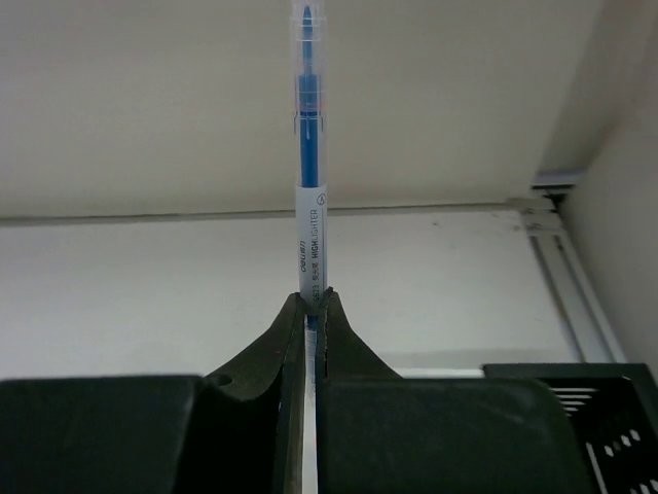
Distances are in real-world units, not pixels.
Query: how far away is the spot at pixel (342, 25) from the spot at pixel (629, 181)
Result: Approximately 36.5cm
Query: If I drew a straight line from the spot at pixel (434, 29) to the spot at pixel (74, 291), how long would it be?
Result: Approximately 51.8cm
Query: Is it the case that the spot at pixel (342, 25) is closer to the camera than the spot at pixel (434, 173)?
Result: Yes
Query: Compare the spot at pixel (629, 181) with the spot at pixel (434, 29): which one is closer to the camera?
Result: The spot at pixel (434, 29)
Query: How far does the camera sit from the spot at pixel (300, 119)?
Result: Approximately 11.0cm
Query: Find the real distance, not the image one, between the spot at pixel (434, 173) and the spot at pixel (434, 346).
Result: Approximately 22.8cm
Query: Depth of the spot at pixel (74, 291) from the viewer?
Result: Approximately 51.2cm
